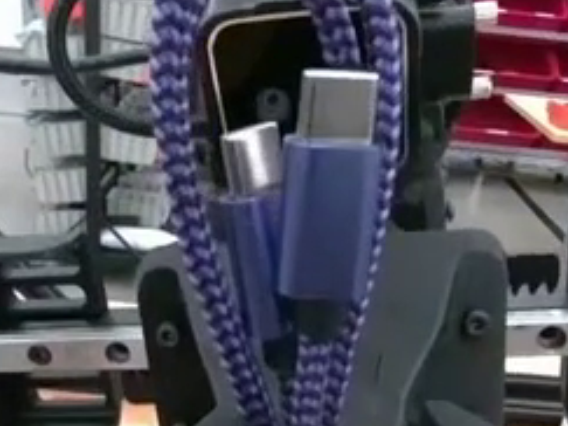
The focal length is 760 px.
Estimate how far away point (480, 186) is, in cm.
413.6
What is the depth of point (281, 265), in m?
0.087
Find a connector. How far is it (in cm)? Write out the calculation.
Location: (330, 207)
Edges: (324, 302), (338, 70)
Span in pixels = sqrt((338 - 324)^2 + (302 - 70)^2) = 232 px
Physical span: about 2.6 cm
Depth = focal length * physical span / span in pixels = 760 * 2.6 / 232 = 8.5 cm
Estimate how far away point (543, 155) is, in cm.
416.0
